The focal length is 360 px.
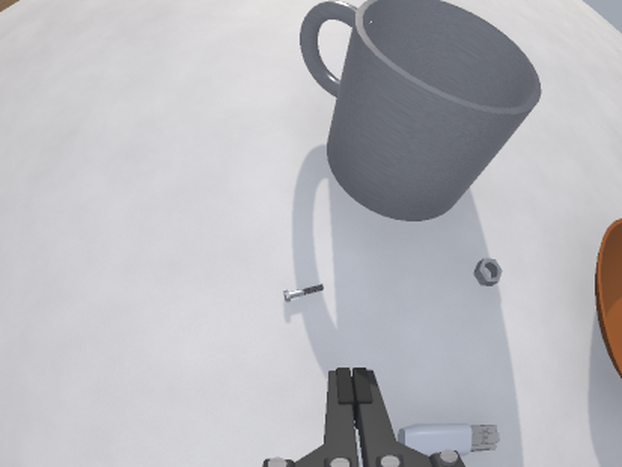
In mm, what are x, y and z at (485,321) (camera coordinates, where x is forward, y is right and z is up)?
(160, 87, -44)

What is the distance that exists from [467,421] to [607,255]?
14.7cm

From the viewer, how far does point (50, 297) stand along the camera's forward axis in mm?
143

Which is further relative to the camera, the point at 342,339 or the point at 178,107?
the point at 178,107

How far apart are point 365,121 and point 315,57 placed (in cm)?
7.1

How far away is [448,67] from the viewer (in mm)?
174

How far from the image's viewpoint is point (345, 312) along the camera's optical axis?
15.6 cm

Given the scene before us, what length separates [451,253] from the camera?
0.572 ft

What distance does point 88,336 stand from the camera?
0.138 meters

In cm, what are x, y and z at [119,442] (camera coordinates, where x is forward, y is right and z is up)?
(12.0, -8.4, -8.8)

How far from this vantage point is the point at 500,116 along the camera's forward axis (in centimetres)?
10.9

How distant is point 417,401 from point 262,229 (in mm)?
108

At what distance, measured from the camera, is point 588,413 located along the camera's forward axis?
139mm

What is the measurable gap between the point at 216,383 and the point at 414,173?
0.122 metres

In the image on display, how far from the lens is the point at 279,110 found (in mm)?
206

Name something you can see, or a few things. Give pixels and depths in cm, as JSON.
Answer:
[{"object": "mug", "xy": [407, 121], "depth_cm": 12.3}, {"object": "nut", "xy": [491, 268], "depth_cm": 17.0}, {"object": "plug", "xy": [449, 437], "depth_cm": 12.2}, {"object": "bolt", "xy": [301, 293], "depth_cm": 15.4}]
